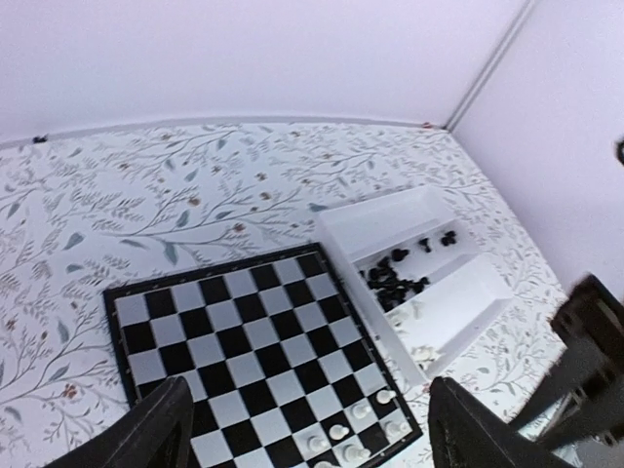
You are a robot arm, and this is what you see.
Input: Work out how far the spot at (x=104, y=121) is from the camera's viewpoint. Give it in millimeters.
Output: Its depth is about 469 mm.
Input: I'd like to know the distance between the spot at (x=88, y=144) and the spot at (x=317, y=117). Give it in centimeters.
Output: About 45.1 cm.
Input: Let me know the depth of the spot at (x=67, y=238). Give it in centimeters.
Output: The camera is 34.0 cm from the spot at (x=67, y=238).
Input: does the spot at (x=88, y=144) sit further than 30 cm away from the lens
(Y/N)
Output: Y
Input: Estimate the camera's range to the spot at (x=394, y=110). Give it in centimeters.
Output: Estimated at 77.0 cm.
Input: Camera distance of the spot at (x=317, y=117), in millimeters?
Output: Somewhere near 677 mm.
